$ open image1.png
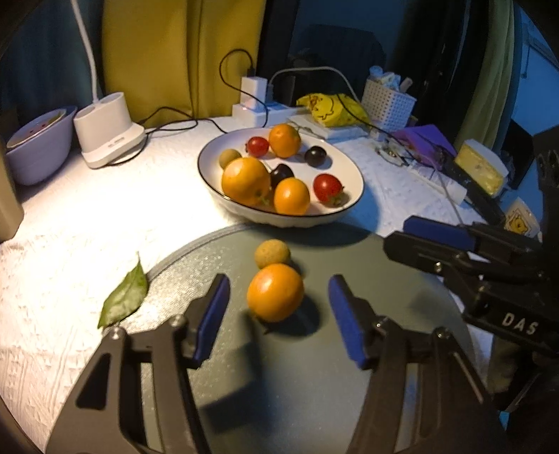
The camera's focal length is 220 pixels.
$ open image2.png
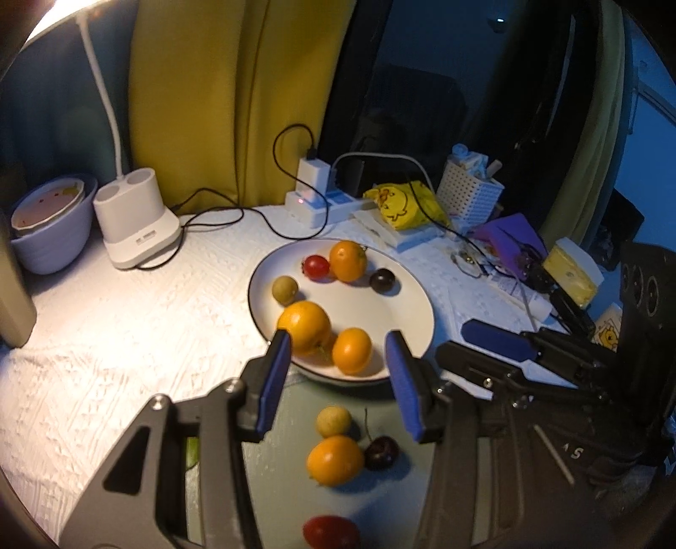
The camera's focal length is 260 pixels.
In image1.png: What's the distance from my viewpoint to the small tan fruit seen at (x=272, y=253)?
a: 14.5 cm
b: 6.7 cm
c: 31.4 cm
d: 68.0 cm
a
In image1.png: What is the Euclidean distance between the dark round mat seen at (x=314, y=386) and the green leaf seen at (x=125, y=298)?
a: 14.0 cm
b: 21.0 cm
a
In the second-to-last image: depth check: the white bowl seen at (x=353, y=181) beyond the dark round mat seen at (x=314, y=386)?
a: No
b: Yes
b
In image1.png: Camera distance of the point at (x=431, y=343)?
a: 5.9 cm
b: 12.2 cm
a
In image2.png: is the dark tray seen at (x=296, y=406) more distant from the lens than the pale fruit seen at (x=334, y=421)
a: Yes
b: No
a
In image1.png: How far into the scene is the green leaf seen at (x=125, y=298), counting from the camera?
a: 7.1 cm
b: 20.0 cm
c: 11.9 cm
c
